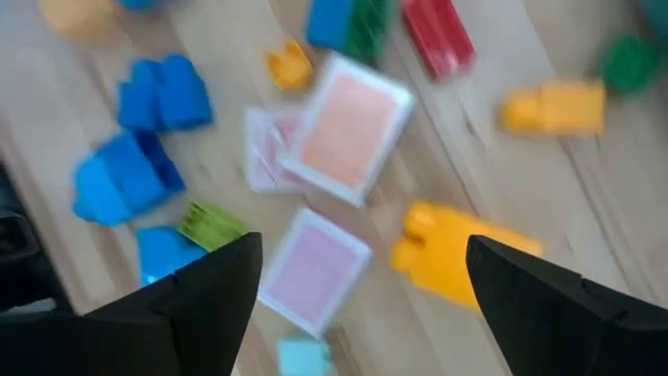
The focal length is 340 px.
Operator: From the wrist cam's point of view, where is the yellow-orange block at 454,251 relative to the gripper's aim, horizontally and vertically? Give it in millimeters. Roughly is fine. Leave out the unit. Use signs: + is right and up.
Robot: [+77, -73]
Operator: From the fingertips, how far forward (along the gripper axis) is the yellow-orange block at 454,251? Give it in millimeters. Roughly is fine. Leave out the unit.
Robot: 119
